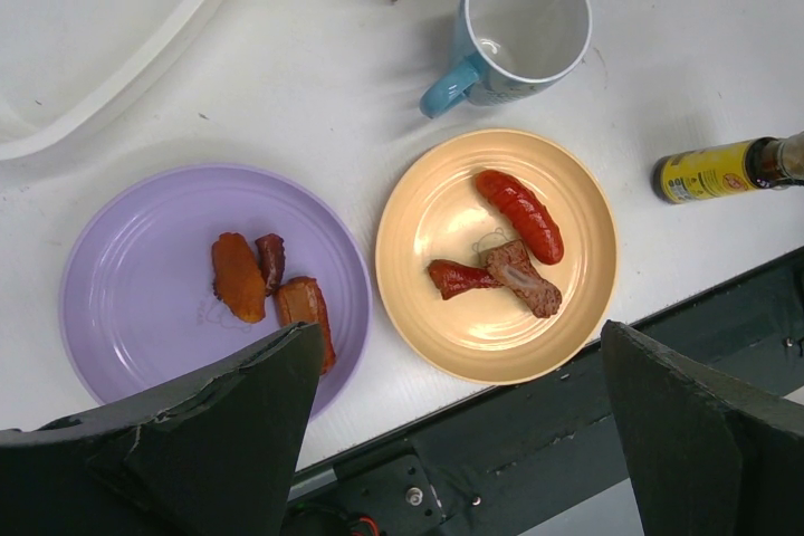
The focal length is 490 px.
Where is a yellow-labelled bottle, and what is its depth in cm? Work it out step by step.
Pixel: (765, 162)
Endpoints: (749, 140), (755, 190)
Apparent span = sqrt((755 - 749)^2 + (190 - 140)^2) = 50 px
Physical span ≈ 3.5 cm
Distance from the camera = focal length * physical span / apparent span = 490 * 3.5 / 50 = 34.3 cm
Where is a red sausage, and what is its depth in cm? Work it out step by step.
Pixel: (511, 198)
Endpoints: (487, 171), (562, 256)
Apparent span = sqrt((562 - 487)^2 + (256 - 171)^2) = 113 px
Physical span ≈ 9.1 cm
Distance from the camera = focal length * physical span / apparent span = 490 * 9.1 / 113 = 39.5 cm
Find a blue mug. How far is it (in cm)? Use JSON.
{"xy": [522, 38], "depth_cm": 36.0}
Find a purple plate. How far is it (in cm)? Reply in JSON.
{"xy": [146, 324], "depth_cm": 33.6}
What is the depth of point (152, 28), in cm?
32.8
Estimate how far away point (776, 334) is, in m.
0.484
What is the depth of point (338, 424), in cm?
38.1
